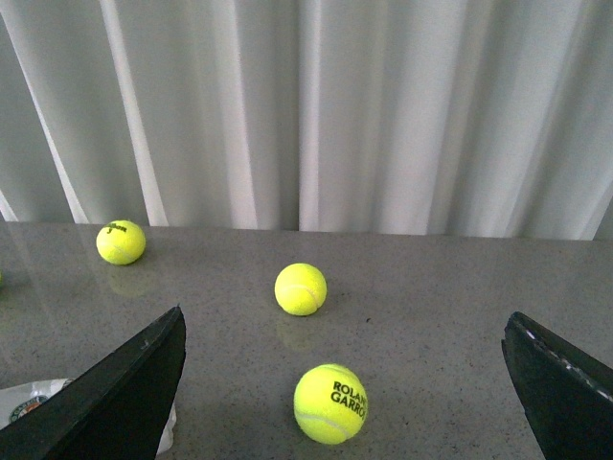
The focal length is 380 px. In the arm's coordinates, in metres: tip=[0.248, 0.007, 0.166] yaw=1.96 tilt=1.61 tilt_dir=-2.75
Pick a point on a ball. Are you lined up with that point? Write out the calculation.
Ball: at (330, 403)
Where the gripper would land if lowered vertically: below the image
Offset right in the image ≈ 0.005 m
Offset up in the image ≈ 0.145 m
Image right, in the arm's axes = (cos(yaw), sin(yaw)) = (cos(1.96), sin(1.96)) = (-0.379, 0.925)
Image up, in the arm's axes = (-sin(yaw), cos(yaw)) = (-0.925, -0.379)
Move = offset right × image right + offset up × image up = 0.005 × (-0.379, 0.925) + 0.145 × (-0.925, -0.379) = (-0.136, -0.050) m
Target = tip + move = (0.248, 0.007) + (-0.136, -0.050) = (0.112, -0.043) m
Distance to move = √((-0.136)² + (-0.050)²) = 0.145 m
Lined up (within 0.02 m)? 0.145 ≥ 0.02, so no
